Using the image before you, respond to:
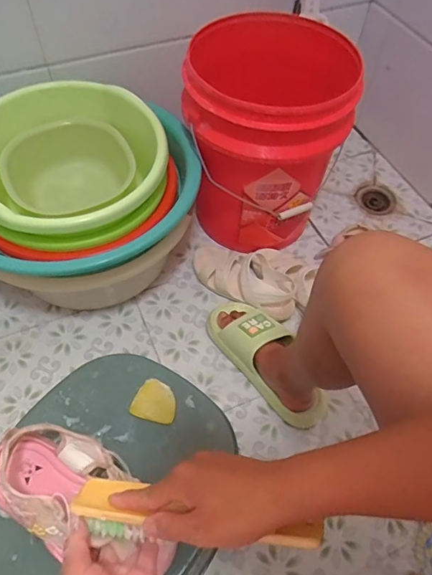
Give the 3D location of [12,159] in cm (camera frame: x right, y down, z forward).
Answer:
(-40.0, -25.2, 87.9)

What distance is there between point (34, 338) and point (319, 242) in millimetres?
666

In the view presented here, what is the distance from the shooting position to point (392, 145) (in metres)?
1.263

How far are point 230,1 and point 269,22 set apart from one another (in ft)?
1.557

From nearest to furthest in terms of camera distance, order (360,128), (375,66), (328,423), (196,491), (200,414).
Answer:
(196,491) < (200,414) < (328,423) < (375,66) < (360,128)

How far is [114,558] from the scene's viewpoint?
0.382 m

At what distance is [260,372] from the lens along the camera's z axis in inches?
31.59

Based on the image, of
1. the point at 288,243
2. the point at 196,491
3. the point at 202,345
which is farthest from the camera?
the point at 288,243

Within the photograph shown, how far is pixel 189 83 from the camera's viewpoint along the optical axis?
30.30 inches

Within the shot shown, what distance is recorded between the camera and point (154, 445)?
504mm

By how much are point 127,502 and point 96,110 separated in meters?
0.763

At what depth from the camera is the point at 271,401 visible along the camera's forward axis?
815 millimetres

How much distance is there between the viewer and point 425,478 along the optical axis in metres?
0.287

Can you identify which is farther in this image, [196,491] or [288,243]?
[288,243]

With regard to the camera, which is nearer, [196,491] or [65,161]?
[196,491]

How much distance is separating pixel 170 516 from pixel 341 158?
1125 millimetres

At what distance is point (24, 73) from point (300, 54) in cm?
55.1

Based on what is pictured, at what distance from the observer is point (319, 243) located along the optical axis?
1067 millimetres

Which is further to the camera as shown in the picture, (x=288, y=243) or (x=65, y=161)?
(x=288, y=243)

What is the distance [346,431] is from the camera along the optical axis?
0.794 meters

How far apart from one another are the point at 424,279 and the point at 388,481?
0.538ft

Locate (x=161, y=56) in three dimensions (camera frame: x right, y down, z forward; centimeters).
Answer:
(-11.4, -48.0, 92.8)

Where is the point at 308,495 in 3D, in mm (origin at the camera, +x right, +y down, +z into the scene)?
(63, 142, 307)
